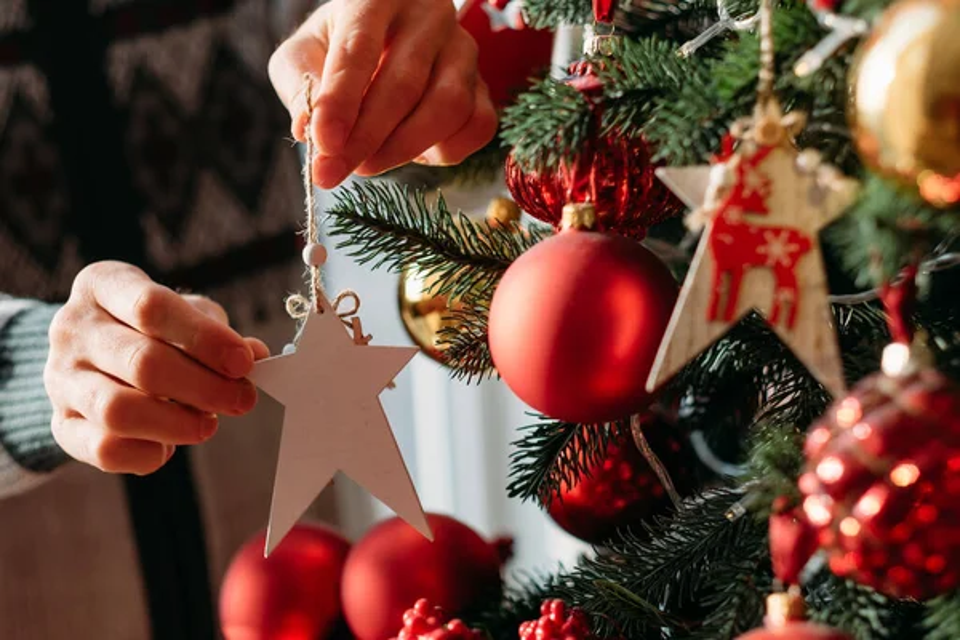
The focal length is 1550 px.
Taking the red reindeer figure at x=752, y=247 as the reference, the hanging string at x=312, y=228 is farther away by 0.133 metres.
Taking the handmade star ornament at x=757, y=248 as the reference, the dark red glitter bauble at x=597, y=176 is farther away by 0.081 metres.
Taking the surface at x=874, y=146 as the reference, the surface at x=360, y=101 is farther away by 0.185 metres.
The range from the camera to the shiny red ball ornament at x=581, y=324 is 0.541 metres.
The surface at x=736, y=196 is at a depth of 0.512 metres.
